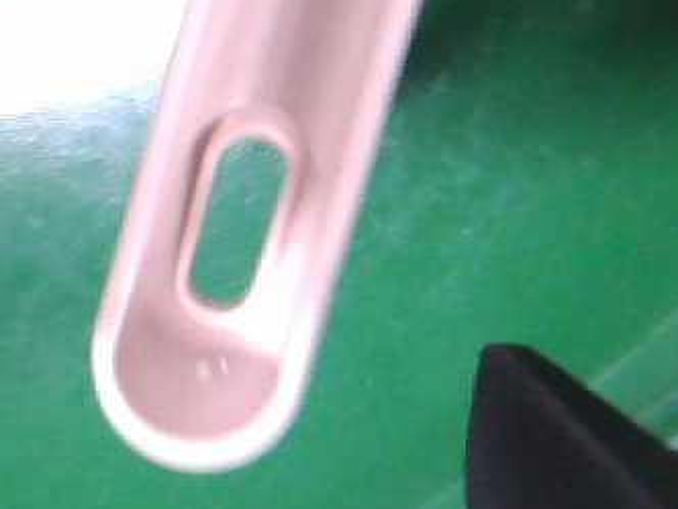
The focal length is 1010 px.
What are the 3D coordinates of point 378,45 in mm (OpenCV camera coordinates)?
(5, -28, 135)

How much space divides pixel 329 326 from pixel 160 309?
106mm

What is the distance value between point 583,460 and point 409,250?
0.144 m

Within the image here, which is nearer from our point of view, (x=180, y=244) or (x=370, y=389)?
(x=180, y=244)

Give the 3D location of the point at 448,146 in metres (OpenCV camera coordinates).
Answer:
(0.024, -0.024, 0.227)

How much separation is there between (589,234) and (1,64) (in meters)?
0.139

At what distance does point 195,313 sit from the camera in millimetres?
151

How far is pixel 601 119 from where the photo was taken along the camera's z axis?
0.222 meters

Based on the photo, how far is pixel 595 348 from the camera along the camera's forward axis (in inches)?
9.77

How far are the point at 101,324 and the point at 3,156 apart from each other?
0.108m

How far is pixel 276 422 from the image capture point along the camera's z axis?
0.144 meters

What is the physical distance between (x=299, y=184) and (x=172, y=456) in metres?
0.043

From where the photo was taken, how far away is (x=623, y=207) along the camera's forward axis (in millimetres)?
231

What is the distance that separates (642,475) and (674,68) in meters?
0.142

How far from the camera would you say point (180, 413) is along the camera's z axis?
14.7 cm

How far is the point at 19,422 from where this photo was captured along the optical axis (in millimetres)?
271

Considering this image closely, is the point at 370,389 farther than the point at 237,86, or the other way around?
the point at 370,389

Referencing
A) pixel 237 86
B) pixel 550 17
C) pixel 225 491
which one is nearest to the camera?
pixel 237 86

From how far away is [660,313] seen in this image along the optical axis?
0.243 m

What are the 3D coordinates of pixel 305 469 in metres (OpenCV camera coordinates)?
(-0.009, 0.056, 0.271)

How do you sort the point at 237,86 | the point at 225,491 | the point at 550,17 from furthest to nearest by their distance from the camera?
the point at 225,491
the point at 550,17
the point at 237,86

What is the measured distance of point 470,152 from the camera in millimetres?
228

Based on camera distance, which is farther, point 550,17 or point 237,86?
point 550,17
